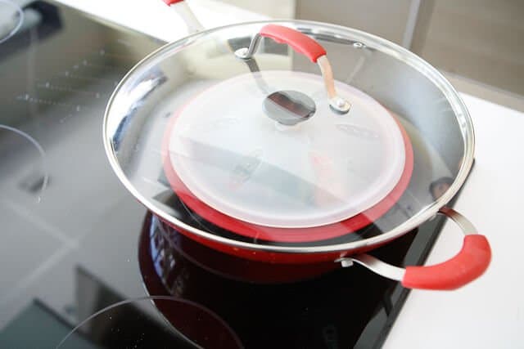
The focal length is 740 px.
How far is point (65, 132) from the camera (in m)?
0.782
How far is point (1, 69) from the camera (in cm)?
87.6
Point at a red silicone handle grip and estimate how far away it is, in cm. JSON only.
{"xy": [452, 267], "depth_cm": 54.7}
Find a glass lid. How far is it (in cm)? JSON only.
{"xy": [287, 136], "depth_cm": 65.9}
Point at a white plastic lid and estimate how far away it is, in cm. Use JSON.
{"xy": [285, 154], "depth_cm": 64.7}
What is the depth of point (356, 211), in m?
0.611
